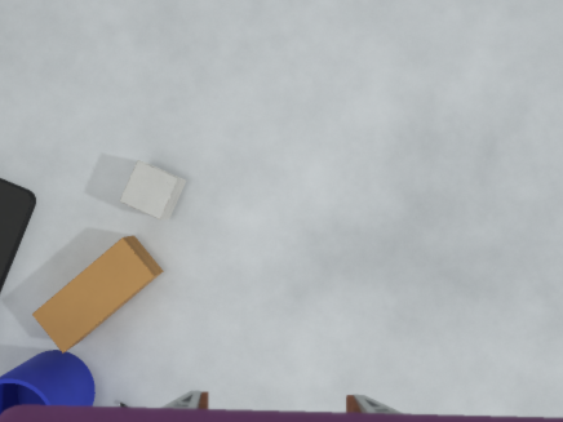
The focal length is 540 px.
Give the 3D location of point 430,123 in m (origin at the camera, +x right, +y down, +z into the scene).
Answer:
(0.124, -0.074, 0.460)

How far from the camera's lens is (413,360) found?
1.510 ft

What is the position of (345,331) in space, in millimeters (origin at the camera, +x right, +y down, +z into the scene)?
(53, 101, 460)

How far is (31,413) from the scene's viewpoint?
7.3cm

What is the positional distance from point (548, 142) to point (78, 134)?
39.8 cm

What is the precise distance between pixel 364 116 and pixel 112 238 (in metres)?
0.240

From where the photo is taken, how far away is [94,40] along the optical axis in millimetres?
458

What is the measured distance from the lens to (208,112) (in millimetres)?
459

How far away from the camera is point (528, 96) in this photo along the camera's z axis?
0.460m

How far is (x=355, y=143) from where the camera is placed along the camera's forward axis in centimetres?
46.0

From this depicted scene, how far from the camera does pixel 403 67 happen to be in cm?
46.0

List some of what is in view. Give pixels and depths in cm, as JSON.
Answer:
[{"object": "mug", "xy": [38, 374], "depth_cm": 39.6}, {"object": "cube", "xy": [153, 190], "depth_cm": 42.2}, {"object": "block", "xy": [97, 292], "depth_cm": 42.3}]

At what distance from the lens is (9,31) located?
0.458 meters
